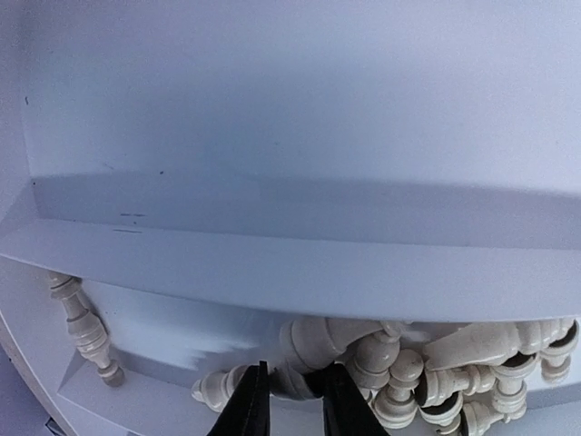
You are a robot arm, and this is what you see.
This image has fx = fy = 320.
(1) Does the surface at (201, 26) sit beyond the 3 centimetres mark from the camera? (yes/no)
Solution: yes
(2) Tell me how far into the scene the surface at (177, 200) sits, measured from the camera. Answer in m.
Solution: 0.092 metres
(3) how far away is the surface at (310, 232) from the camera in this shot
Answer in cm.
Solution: 8.7 centimetres
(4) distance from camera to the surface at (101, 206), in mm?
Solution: 100 millimetres
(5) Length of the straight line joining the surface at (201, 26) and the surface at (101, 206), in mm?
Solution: 69 millimetres
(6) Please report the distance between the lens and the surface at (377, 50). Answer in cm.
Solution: 6.7 centimetres
